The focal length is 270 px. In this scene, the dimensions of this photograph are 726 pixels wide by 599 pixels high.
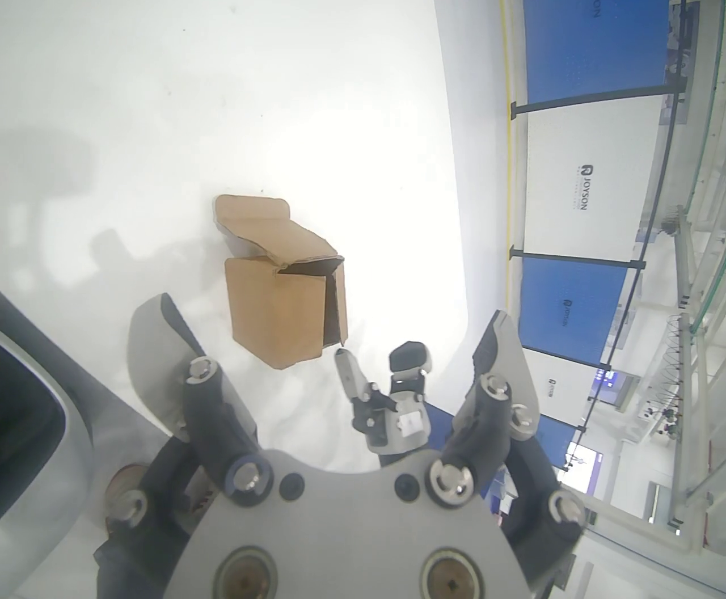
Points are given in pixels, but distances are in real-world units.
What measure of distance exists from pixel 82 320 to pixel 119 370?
47mm

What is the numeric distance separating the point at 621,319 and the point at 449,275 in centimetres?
343.1

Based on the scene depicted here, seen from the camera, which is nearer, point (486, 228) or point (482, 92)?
point (482, 92)

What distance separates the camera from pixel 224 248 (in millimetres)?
244

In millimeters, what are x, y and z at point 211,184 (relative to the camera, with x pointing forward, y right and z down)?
(225, -119, -98)

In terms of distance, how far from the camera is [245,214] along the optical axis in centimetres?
24.5

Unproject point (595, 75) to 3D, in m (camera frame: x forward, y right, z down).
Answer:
(1.900, 1.900, -1.754)

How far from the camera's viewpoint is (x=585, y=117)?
81.74 inches

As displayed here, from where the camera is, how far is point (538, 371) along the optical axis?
3.915 m

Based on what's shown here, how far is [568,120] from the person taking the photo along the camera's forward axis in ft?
7.128

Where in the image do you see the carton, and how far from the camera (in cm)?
(283, 294), 20.8 cm

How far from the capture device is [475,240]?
2411 mm

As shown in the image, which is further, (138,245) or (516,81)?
(516,81)

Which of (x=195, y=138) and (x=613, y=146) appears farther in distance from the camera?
(x=613, y=146)

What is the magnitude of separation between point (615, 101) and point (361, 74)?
284.8cm

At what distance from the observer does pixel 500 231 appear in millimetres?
2860

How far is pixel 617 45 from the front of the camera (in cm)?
169.5

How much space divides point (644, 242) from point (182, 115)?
3.438 metres
